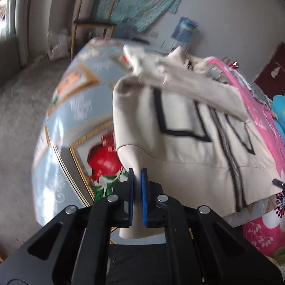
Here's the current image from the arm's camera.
1. Between the point at (189, 80) and the light blue sheet located at (75, 114), which is further from where the shot was taken?
The point at (189, 80)
2. Distance from camera to the cream zip-up jacket located at (183, 140): does it exceed 4 in?
Yes
3. Next, the distance between the light blue sheet located at (75, 114) and the point at (49, 48). In inches, please.
55.0 in
4. Tell me the distance between the cream zip-up jacket located at (183, 140) and the point at (189, 80). In inches, please.
9.0 in
5. Estimate the distance from the camera to the point at (71, 118). In inches, please.
7.1 in
6. For this image, is the camera closer to the point at (198, 68) or not, when compared with the point at (49, 48)?
Yes
7. Which is further off, the point at (135, 119) or the point at (189, 47)?
The point at (189, 47)
